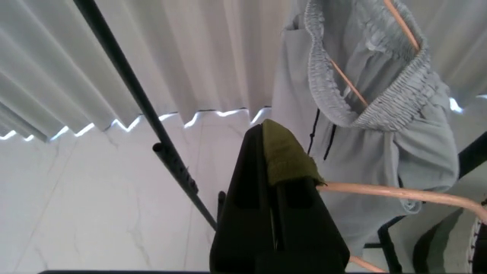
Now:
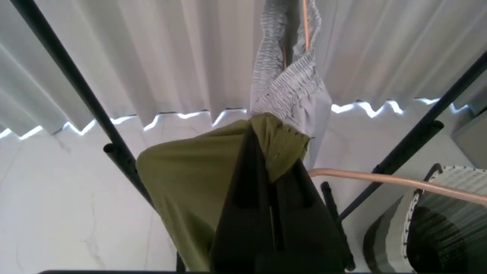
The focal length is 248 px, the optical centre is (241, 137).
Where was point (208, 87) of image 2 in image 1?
[248, 85]
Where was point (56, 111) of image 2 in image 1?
[106, 109]
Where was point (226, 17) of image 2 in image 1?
[267, 13]
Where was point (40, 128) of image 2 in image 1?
[92, 125]
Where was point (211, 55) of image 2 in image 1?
[251, 52]
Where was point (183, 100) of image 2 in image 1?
[221, 98]
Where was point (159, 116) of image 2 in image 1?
[198, 114]
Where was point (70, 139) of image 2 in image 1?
[118, 136]
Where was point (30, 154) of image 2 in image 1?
[84, 149]
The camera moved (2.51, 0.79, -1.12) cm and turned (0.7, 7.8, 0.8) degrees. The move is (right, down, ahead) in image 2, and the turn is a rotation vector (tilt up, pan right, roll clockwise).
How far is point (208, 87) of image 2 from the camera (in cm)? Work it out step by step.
Match in image 1: (248, 85)
Lens distortion: small
With the camera's turn undone = (248, 85) rotated by (-0.7, -7.8, -0.8) degrees = (213, 88)
Parallax in x = 213 - 208 = 5 px, too small to triangulate
Depth by eye ~ 130.9 cm
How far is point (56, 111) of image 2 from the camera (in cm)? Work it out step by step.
Match in image 1: (106, 109)
Lens distortion: small
With the camera's turn undone = (106, 109) rotated by (-0.7, -7.8, -0.8) degrees = (58, 112)
Parallax in x = 58 - 56 = 2 px, too small to triangulate
Depth by eye ~ 137.6 cm
